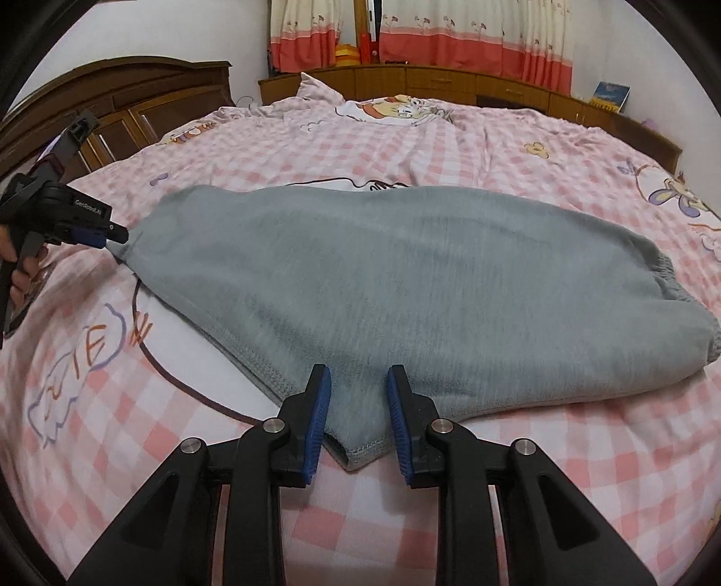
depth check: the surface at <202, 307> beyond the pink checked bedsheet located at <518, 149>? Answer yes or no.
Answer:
No.
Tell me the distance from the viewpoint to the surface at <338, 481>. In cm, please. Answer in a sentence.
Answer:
The surface at <338, 481> appears at a camera distance of 8.7 cm.
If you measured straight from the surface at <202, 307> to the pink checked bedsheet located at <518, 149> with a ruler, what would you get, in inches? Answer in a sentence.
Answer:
The vector from the surface at <202, 307> to the pink checked bedsheet located at <518, 149> has a length of 19.1 in.
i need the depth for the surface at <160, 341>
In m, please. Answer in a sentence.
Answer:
The surface at <160, 341> has a depth from the camera of 0.129 m.
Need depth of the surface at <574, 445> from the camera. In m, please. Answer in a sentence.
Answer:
The depth of the surface at <574, 445> is 0.088 m.
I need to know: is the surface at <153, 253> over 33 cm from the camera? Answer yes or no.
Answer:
No.
